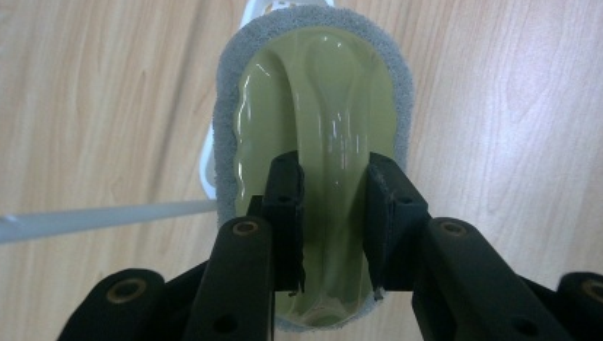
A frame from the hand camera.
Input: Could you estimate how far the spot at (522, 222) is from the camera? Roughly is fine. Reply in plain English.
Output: The spot at (522, 222) lies at roughly 198 mm from the camera.
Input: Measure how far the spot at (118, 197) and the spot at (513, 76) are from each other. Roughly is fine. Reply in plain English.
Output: The spot at (118, 197) and the spot at (513, 76) sit about 312 mm from each other.
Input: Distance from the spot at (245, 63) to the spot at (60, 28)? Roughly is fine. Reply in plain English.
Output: Measured in 3D, the distance from the spot at (60, 28) to the spot at (245, 63) is 277 mm.
